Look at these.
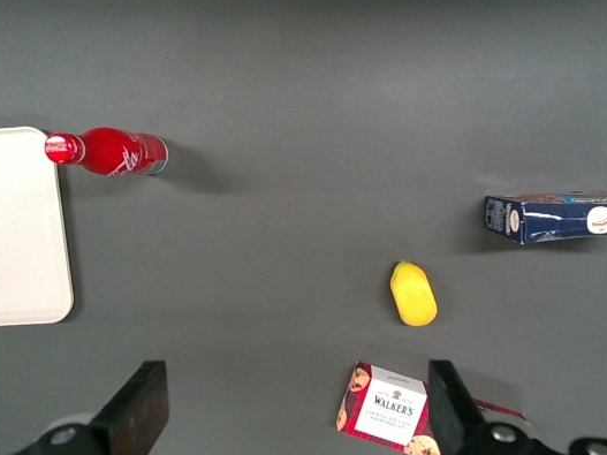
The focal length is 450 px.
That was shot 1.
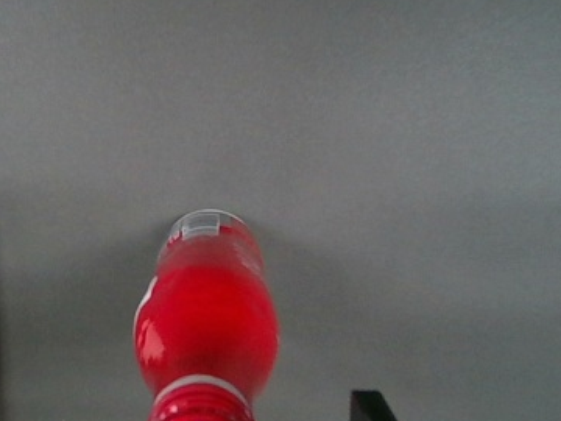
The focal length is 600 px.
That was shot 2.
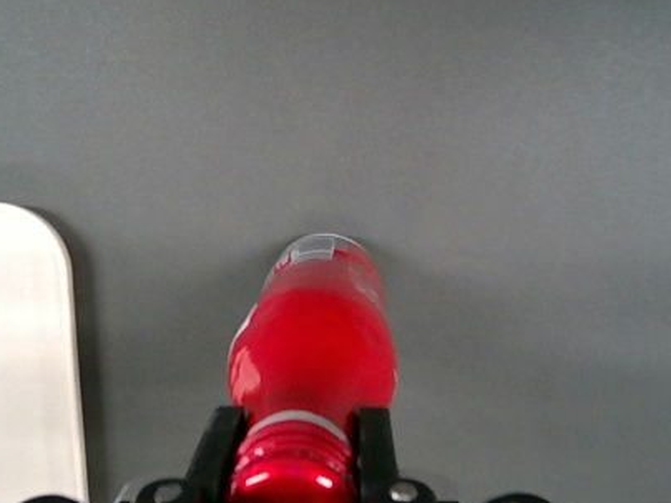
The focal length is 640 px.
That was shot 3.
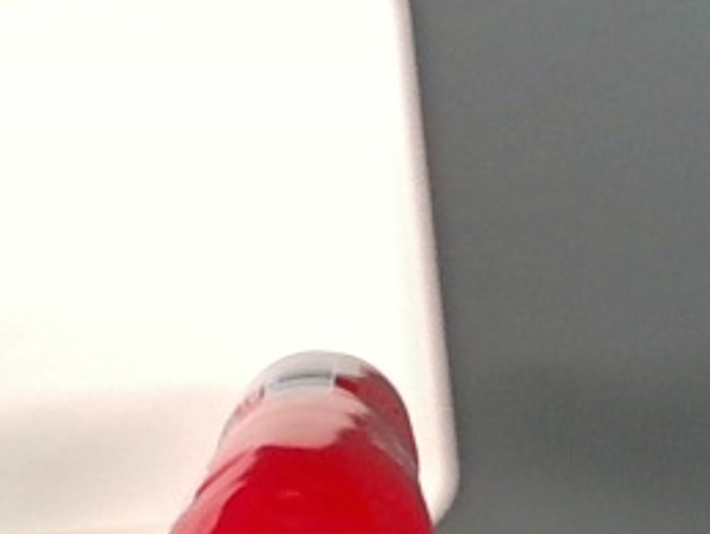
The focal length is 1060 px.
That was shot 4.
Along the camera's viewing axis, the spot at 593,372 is forty-eight centimetres out.
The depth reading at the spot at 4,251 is forty-six centimetres.
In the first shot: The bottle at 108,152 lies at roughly forty-three centimetres from the camera.
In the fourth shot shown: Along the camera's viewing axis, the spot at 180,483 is forty-eight centimetres out.
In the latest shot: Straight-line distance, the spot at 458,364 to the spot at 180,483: fourteen centimetres.
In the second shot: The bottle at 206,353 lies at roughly eighteen centimetres from the camera.
